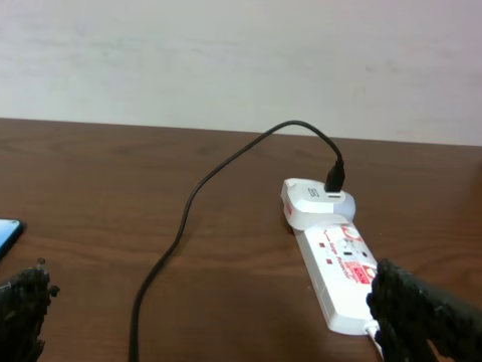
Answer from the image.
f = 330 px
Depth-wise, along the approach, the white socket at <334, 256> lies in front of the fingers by 0.176 m.
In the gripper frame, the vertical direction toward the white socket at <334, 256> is down.
